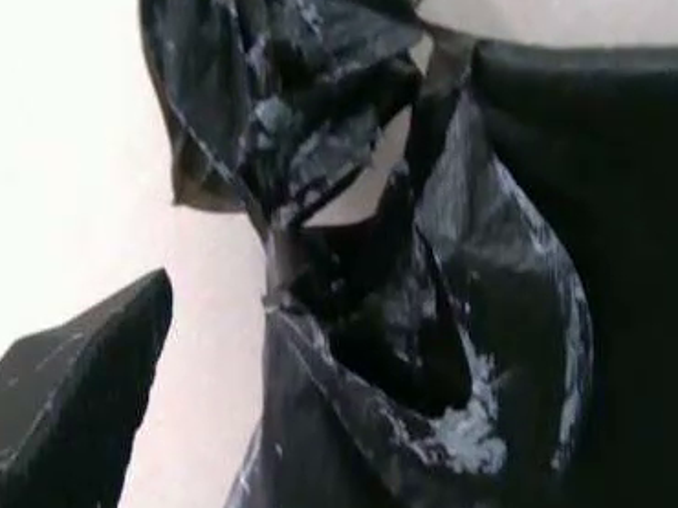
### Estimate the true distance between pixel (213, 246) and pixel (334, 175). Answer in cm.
7.2 cm

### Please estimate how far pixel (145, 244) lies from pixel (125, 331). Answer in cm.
10.8 cm

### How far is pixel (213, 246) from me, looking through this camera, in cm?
19.2 cm

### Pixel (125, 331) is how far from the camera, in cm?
10.0 cm

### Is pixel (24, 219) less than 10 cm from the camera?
Nope

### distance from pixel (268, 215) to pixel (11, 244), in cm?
14.2 cm

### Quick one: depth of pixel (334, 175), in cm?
13.3 cm

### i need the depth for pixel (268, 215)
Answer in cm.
13.8 cm

